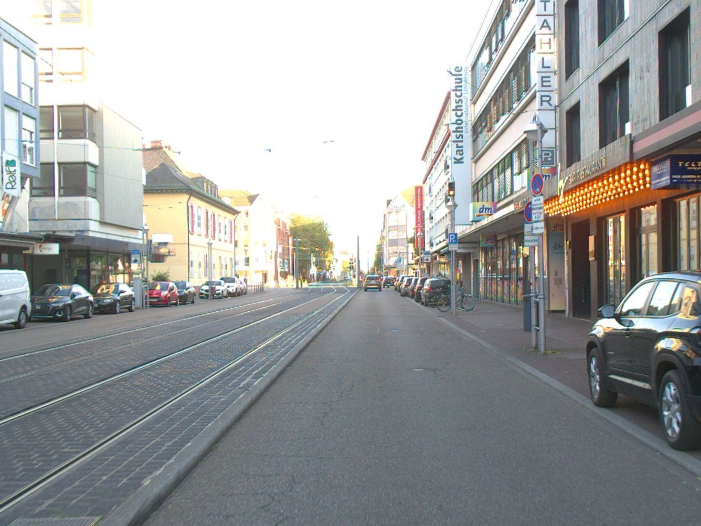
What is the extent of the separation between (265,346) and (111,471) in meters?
11.5

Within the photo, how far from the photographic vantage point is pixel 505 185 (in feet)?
136

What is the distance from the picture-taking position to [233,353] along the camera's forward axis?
1635 centimetres

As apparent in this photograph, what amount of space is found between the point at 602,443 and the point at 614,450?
17.2 inches

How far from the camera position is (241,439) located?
804 cm

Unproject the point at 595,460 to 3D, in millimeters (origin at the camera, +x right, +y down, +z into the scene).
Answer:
(2056, 1571, 6975)

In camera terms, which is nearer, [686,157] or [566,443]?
[566,443]

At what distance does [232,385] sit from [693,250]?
11.3 m

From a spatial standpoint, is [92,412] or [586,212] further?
[586,212]

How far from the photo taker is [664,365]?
7.12 metres

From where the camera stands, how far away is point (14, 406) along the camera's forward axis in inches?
391

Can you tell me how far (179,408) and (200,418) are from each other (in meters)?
0.81

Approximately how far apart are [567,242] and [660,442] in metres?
21.8

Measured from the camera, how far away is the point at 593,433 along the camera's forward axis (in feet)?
27.1

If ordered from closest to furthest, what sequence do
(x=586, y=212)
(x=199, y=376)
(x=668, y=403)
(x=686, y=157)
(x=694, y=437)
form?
(x=694, y=437)
(x=668, y=403)
(x=199, y=376)
(x=686, y=157)
(x=586, y=212)

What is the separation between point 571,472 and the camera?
6648mm

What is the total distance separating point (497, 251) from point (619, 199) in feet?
74.2

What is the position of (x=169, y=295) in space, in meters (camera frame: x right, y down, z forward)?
(-10.77, 1.87, 51.03)

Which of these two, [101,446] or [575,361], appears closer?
[101,446]

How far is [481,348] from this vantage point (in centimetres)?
1808

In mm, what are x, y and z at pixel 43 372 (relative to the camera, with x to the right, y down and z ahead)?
(-4825, 1644, 13588)

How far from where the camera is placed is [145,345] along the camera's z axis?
18610 mm

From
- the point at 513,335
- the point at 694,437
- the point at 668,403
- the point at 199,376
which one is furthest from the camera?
the point at 513,335
